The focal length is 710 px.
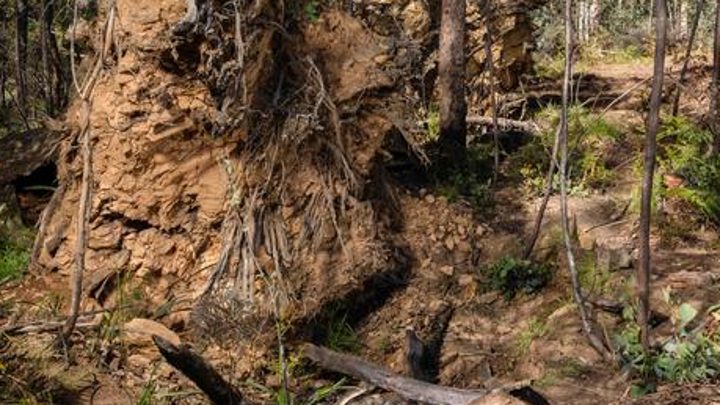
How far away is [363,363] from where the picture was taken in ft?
14.0

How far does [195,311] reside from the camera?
4.63 m

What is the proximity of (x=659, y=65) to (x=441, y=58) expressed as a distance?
410 cm

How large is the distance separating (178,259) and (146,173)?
2.13 ft

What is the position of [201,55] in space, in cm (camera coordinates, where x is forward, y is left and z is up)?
(504, 111, 103)

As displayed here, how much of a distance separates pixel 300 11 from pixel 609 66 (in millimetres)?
7883

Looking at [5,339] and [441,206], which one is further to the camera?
[441,206]

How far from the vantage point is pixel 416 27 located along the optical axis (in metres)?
8.87

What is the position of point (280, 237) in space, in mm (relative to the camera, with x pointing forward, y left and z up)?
(5080, 562, -248)

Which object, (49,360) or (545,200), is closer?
(49,360)

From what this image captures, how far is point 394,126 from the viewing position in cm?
614

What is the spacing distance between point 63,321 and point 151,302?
2.65ft

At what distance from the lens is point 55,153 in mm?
6366

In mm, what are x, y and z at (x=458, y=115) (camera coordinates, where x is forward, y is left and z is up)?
(7231, -1022, 900)

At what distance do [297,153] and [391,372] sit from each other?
187 cm

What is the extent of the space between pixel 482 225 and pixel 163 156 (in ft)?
9.10

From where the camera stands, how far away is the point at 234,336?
14.8 ft

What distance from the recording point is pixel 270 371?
15.3ft

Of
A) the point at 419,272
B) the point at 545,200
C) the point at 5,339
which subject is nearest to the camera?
the point at 5,339

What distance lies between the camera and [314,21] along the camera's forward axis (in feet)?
18.5

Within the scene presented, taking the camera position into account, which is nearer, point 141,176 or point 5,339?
point 5,339

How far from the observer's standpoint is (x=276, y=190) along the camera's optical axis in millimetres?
5180

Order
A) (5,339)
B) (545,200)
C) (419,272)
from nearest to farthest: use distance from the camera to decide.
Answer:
(5,339) → (545,200) → (419,272)
